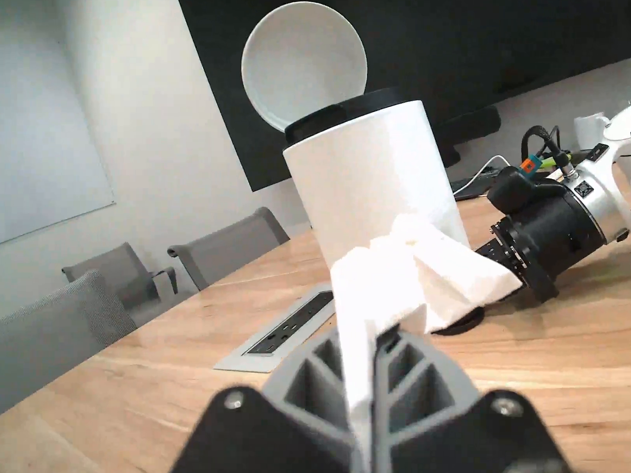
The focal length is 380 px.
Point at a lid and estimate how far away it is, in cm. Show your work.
Location: (302, 57)
Opposite edges: (244, 86), (357, 33)
Size in pixels = sqrt((357 - 244)^2 + (86 - 33)^2) = 125 px
Real size ≈ 16.8 cm
Distance = focal length * real size / size in pixels = 380 * 16.8 / 125 = 51.1 cm
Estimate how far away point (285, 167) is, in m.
1.47
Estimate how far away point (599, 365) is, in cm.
25.9
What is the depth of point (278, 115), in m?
0.50
